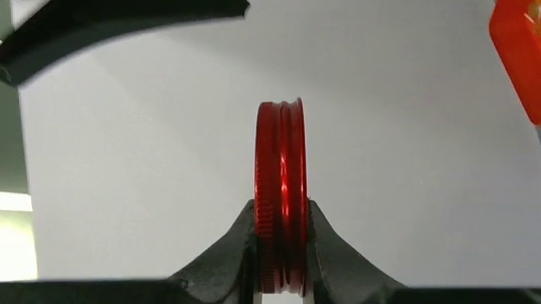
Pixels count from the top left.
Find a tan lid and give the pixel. This photo doesn't show any tan lid.
